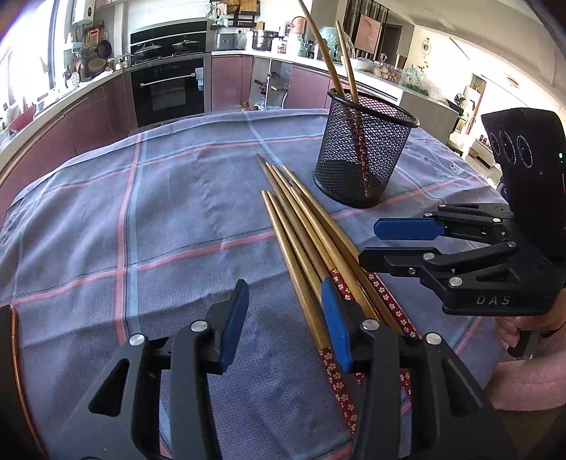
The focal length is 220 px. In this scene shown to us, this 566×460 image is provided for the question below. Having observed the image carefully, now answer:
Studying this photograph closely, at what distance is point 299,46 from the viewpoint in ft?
3.670

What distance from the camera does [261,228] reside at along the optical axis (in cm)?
17.0

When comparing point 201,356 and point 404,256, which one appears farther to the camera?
point 404,256

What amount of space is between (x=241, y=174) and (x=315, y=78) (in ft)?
3.522

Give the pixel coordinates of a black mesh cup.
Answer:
(364, 151)

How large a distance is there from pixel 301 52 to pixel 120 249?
155.8cm

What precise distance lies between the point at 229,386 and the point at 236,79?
246.3 centimetres

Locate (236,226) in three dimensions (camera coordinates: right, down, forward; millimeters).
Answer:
(-38, -2, 168)

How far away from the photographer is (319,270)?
0.477 ft

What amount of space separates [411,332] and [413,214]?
137mm

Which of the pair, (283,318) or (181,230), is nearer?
(283,318)

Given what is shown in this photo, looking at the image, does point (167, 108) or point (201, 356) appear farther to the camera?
point (167, 108)

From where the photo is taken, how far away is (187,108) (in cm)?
186.3

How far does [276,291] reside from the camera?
0.445 feet

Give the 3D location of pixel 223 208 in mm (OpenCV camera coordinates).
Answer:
(-52, -17, 179)

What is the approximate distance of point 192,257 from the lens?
14.2 centimetres

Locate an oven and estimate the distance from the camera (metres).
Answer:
(167, 88), 1.593 metres

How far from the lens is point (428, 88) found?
0.788 m

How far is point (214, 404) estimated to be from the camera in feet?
0.269

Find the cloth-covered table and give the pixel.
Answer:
(142, 229)
